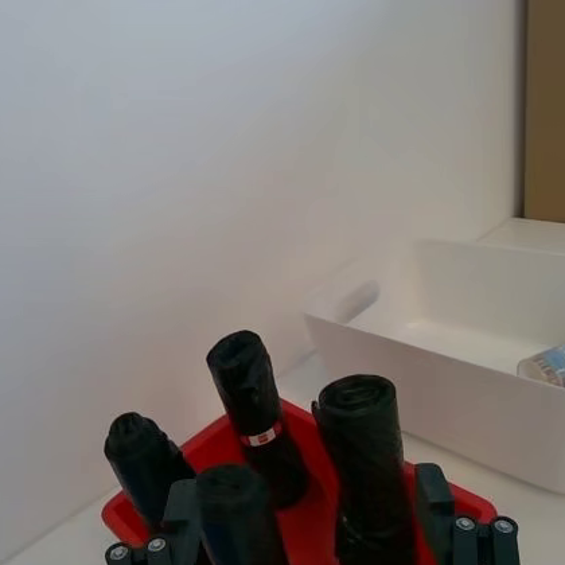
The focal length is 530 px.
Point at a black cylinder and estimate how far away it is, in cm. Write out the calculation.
Location: (238, 362)
Opposite edges: (236, 429), (281, 412)
Size in the image = sqrt((281 - 236)^2 + (429 - 412)^2) = 48 px
Physical size: about 3.7 cm
Distance from the camera = focal length * physical size / size in the image = 530 * 3.7 / 48 = 40.9 cm
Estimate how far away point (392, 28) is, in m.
0.628
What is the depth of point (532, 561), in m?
0.376
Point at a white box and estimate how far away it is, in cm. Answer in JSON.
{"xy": [436, 316], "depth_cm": 63.9}
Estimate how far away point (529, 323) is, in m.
0.559
